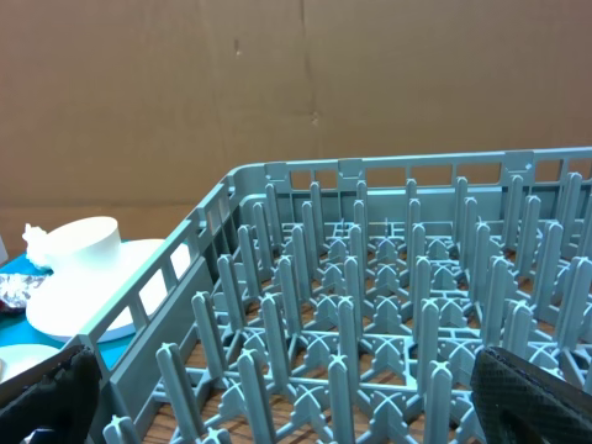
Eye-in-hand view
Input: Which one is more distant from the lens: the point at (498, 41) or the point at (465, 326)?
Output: point at (498, 41)
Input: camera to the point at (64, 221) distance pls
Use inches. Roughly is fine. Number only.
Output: 28
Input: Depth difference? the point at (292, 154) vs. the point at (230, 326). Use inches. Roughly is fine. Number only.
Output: 10
